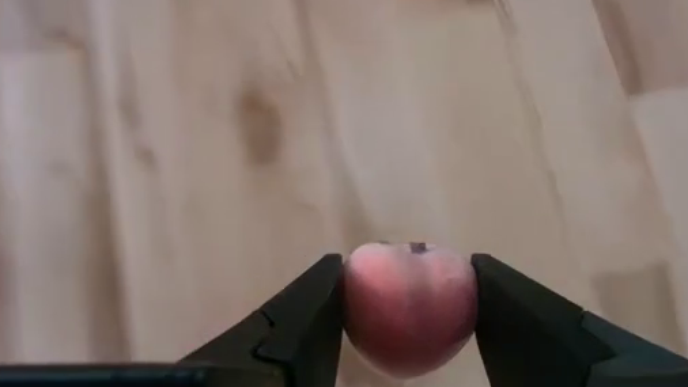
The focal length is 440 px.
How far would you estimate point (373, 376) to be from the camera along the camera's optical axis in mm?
165

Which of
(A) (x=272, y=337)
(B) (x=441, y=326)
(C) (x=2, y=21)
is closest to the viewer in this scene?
(A) (x=272, y=337)

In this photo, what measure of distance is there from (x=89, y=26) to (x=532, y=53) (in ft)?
0.648

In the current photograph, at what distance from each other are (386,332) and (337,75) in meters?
0.131

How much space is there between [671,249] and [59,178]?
0.252 meters

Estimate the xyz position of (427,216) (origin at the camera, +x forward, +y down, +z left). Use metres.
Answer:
(0.177, 0.009, -0.034)

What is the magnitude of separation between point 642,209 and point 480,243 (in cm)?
6.9

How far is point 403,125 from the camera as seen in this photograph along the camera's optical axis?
18.6 cm

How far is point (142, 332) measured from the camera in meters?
0.174

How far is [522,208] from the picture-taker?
0.175m

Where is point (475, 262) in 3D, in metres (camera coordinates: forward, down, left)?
(0.099, 0.016, -0.030)

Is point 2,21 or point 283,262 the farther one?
point 2,21

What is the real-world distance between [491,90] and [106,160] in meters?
0.165

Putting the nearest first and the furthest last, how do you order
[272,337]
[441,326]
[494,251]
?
[272,337], [441,326], [494,251]

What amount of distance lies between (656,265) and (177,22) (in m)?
0.228

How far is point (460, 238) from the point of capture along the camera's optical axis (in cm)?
17.4

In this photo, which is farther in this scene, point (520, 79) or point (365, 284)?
point (520, 79)

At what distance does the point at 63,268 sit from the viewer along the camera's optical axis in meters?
0.181

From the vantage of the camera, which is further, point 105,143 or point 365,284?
point 105,143

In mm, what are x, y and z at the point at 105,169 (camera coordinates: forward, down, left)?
(189, -10, 99)

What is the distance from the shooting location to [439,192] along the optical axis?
17.9 centimetres

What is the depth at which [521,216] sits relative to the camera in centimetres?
17.4

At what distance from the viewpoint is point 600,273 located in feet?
0.549
